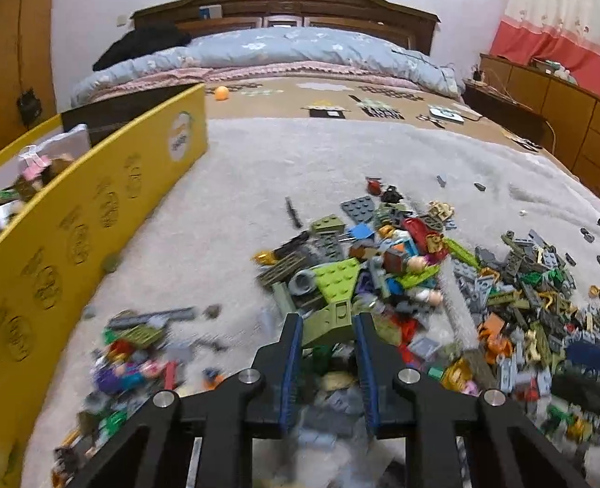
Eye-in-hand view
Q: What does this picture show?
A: A black two-fingered gripper is over piles of small, colourful toy building bricks spread on a pale, soft surface, with a yellow box to the left.
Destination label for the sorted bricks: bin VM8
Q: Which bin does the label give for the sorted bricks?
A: Bin VM8
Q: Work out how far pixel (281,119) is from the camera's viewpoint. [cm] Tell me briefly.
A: 48.7 centimetres or so.
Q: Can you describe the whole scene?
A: Many small plastic building pieces in grey, green, red and other colours lie in loose piles on a whitish fabric, with a dark gripper reaching in from the bottom. A yellow box holding more items stands on the left. Behind are a dark wooden headboard, blue patterned bedding and wooden cabinets on the right.
